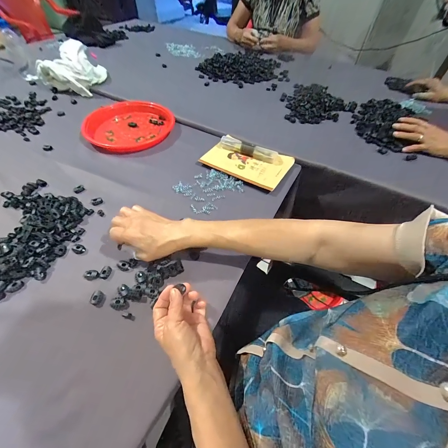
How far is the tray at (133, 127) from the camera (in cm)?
65.5
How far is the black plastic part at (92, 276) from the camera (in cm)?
38.7
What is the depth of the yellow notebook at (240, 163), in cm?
58.5
